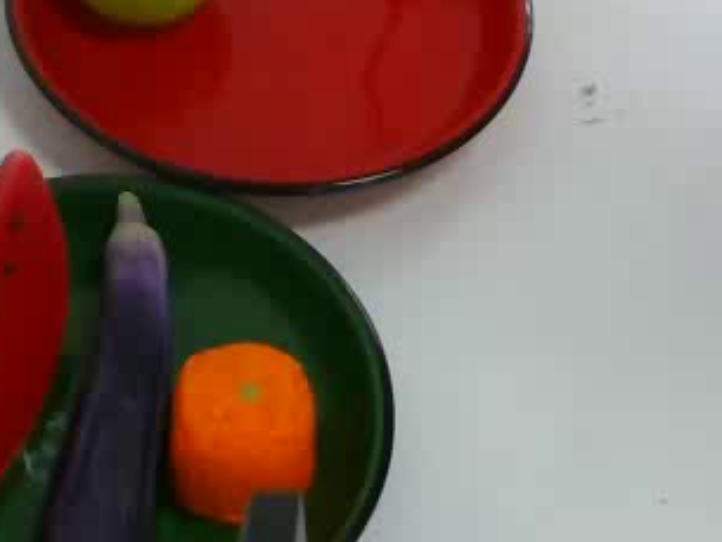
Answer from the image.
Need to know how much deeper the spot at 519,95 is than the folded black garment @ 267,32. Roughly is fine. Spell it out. Not found
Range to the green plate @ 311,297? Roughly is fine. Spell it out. Fifty-nine centimetres
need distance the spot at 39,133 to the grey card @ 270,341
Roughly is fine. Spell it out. Can't see any grey card
